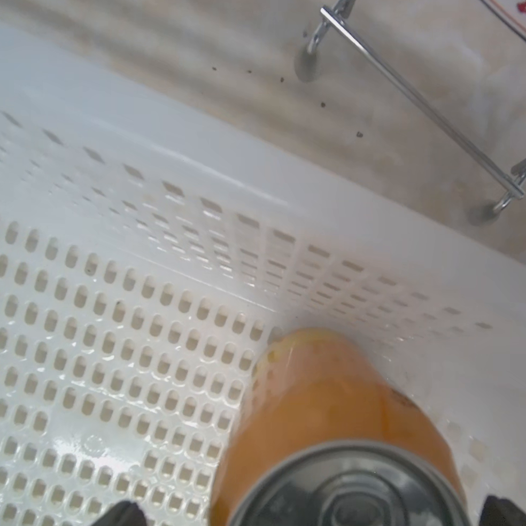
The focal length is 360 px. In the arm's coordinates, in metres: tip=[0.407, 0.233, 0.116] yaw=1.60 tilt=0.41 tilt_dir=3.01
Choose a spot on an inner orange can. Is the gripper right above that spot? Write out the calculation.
Inner orange can: pixel (336, 405)
Going straight down, the gripper lands at: (317, 502)
Offset right in the picture ≈ 0.005 m
Offset up in the picture ≈ 0.026 m
Picture right, in the arm's axes = (cos(yaw), sin(yaw)) = (cos(1.60), sin(1.60)) = (-0.029, 1.000)
Picture up, in the arm's axes = (-sin(yaw), cos(yaw)) = (-1.000, -0.029)
Move = offset right × picture right + offset up × picture up = 0.005 × (-0.029, 1.000) + 0.026 × (-1.000, -0.029) = (-0.026, 0.004) m
New position = tip + move = (0.407, 0.233) + (-0.026, 0.004) = (0.381, 0.237) m
Length of the move = √((-0.026)² + 0.004²) = 0.026 m
Lined up (within 0.02 m)? 0.026 ≥ 0.02, so no
